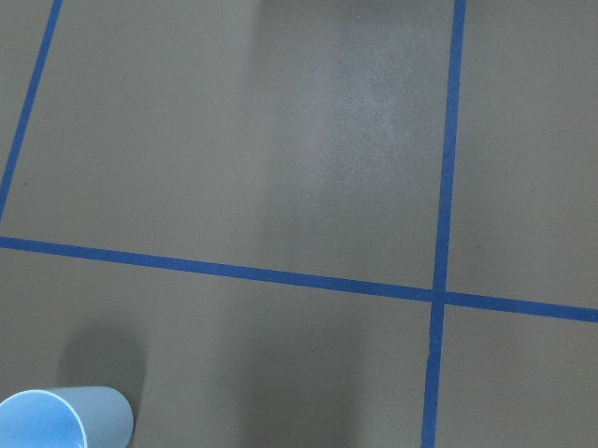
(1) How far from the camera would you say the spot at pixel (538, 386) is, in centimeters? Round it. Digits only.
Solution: 32
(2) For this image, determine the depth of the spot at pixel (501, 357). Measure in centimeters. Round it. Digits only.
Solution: 33
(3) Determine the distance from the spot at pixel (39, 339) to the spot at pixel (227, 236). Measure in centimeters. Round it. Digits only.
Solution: 19
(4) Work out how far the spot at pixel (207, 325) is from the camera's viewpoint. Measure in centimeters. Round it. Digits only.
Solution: 36
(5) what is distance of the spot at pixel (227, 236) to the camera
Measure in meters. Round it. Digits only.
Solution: 0.37
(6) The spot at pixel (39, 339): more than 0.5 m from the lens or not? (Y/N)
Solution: N
